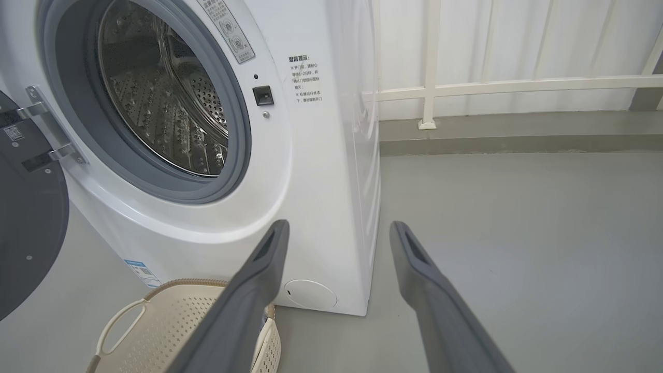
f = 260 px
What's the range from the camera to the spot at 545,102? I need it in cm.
100.5
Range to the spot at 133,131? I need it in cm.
47.1
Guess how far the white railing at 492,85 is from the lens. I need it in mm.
926
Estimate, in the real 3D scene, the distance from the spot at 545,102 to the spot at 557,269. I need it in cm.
80.1
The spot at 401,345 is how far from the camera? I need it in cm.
46.4
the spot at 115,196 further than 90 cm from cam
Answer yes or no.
no
